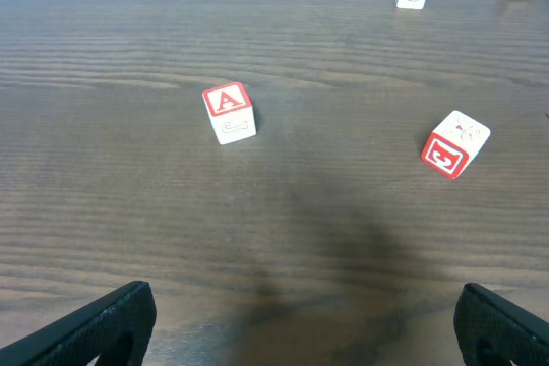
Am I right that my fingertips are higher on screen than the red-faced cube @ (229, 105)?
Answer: Nope.
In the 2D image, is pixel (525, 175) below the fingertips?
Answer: Nope.
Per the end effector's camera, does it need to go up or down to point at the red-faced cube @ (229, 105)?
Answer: Up.
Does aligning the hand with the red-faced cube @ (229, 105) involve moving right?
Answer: Nope.
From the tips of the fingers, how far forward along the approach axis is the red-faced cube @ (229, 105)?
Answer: 0.166 metres.
